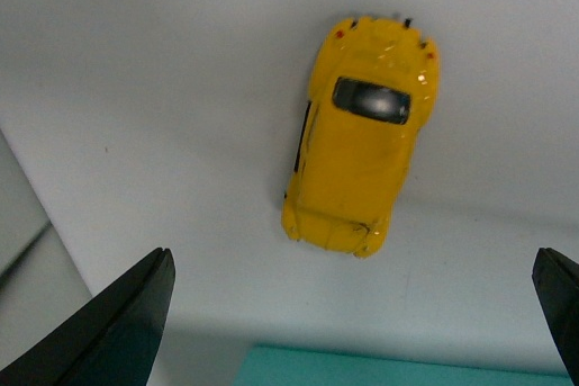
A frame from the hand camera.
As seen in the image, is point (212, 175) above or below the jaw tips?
above
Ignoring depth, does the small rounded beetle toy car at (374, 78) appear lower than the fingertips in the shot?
no
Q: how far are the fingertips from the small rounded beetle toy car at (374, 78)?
7.2 centimetres
